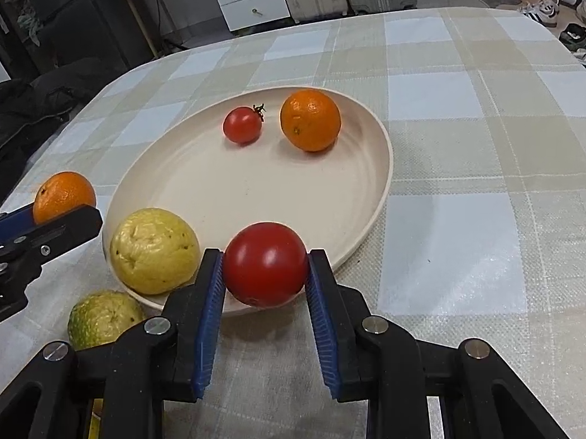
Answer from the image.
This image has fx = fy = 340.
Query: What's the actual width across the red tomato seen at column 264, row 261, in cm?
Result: approx. 2.8 cm
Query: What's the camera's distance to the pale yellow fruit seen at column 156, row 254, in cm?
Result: approx. 15.9 cm
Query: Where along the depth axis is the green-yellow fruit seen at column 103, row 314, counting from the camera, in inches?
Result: approx. 5.6 in
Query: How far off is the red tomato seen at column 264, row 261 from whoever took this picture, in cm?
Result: approx. 10.6 cm
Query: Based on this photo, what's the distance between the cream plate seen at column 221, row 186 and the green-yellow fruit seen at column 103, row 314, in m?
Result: approx. 0.130 m
